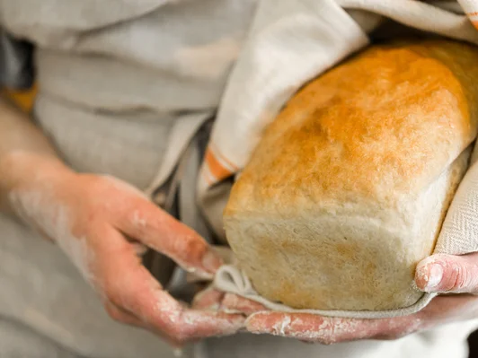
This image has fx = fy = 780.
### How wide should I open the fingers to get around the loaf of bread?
11.8 cm

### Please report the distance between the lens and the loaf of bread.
43.9 cm

